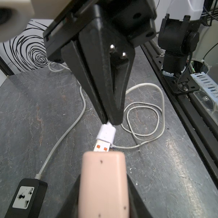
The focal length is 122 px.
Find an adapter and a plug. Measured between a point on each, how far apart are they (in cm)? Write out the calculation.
Adapter: pixel (104, 179), depth ≈ 6.5 cm
Plug: pixel (106, 135), depth ≈ 10.7 cm
Offset in the image plane ≈ 1.4 cm
Depth offset = 10.7 − 6.5 = 4.2 cm
Total distance = √(offset in the image plane² + depth offset²) = √(1.4² + 4.2²) = 4.4 cm
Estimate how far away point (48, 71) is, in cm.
60.0
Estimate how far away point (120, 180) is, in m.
0.066
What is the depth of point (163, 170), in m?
0.243
